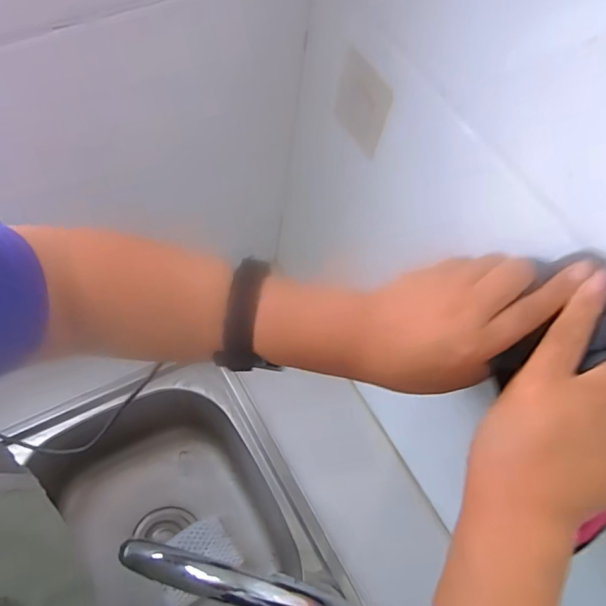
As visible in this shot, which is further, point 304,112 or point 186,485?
point 186,485

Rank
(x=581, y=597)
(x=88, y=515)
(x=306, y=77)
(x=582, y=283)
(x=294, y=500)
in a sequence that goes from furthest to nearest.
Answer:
(x=88, y=515) → (x=294, y=500) → (x=306, y=77) → (x=581, y=597) → (x=582, y=283)

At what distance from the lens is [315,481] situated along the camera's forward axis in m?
0.613

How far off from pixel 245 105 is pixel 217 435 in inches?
18.60

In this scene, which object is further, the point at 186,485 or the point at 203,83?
the point at 186,485

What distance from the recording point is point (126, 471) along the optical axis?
70.3 centimetres

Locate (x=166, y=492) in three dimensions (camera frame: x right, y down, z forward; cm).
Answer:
(-21.8, 30.2, 70.8)

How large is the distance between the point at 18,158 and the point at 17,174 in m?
0.019

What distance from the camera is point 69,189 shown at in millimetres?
520

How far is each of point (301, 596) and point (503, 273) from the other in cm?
23.4

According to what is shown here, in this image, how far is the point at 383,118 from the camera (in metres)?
0.436

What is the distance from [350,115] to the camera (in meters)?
0.456

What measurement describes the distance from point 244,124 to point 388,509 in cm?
47.4

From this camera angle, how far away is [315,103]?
530 millimetres

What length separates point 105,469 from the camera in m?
0.693

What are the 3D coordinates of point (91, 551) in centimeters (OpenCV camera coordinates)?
(-31.5, 37.1, 63.9)

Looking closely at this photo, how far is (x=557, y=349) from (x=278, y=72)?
349mm

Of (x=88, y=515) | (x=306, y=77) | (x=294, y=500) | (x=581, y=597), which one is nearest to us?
(x=581, y=597)

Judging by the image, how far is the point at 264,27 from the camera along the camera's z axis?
452 mm

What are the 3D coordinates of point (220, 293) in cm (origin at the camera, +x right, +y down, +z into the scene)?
(-5.7, -0.4, 33.0)

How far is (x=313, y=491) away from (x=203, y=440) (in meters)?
0.223

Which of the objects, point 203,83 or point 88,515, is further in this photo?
point 88,515

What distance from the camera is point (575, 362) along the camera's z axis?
0.940 feet
